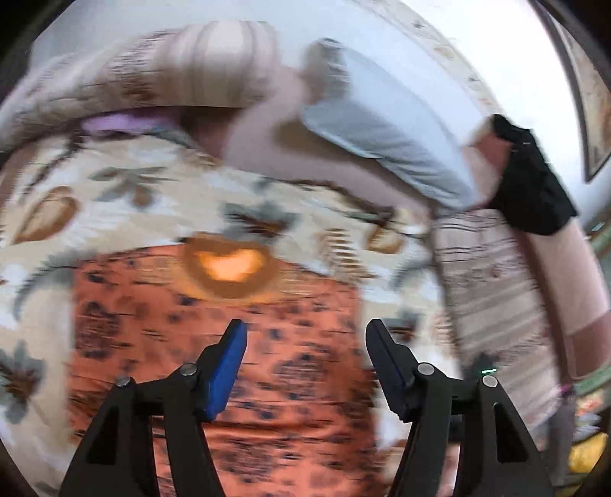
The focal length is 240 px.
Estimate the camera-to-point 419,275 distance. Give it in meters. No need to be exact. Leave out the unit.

0.59

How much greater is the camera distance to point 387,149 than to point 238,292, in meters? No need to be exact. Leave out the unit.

0.10

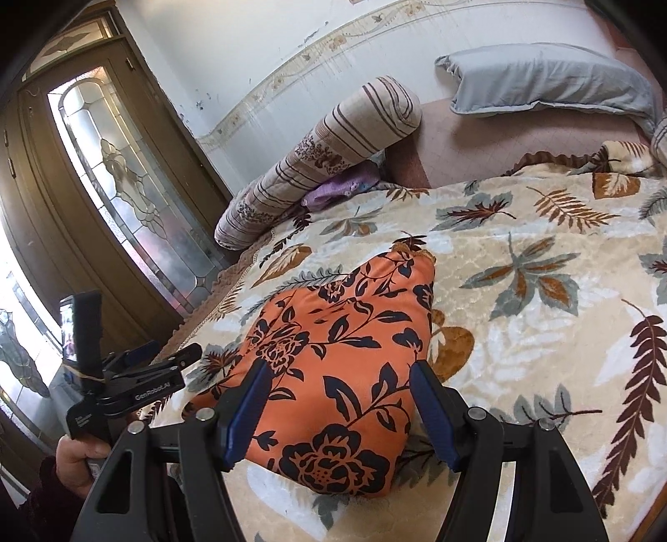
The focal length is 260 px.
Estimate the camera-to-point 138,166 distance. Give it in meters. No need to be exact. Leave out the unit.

0.75

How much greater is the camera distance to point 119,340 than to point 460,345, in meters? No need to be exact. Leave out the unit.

0.47

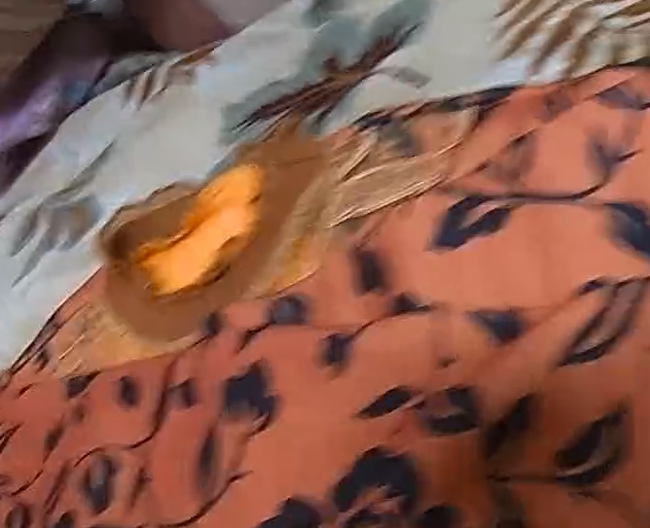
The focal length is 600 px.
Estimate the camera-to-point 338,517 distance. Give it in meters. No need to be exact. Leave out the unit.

0.16

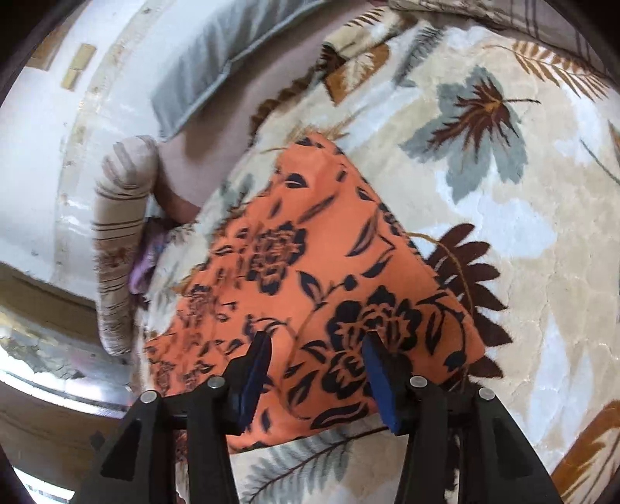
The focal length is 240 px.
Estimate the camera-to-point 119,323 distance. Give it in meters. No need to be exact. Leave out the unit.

0.56

